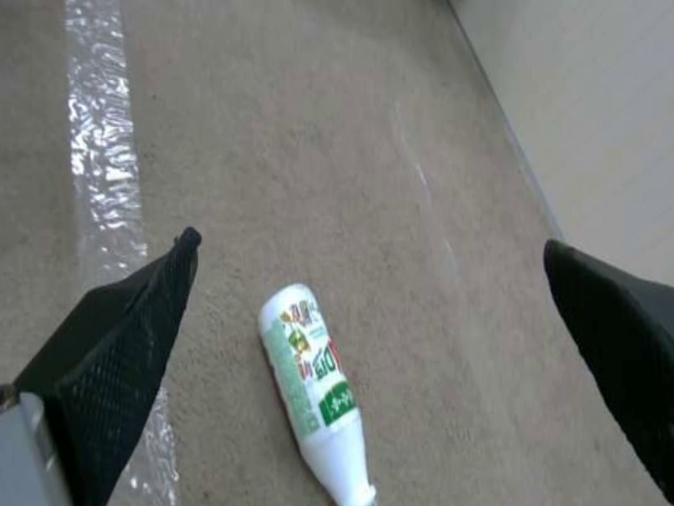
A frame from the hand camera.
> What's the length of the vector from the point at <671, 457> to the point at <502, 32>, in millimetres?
969 millimetres
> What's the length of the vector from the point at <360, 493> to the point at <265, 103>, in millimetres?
316 millimetres
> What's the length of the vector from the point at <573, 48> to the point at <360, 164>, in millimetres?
561 millimetres
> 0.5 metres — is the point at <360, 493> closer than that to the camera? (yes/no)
yes
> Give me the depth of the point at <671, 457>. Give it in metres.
0.08 metres
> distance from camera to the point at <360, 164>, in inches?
20 inches
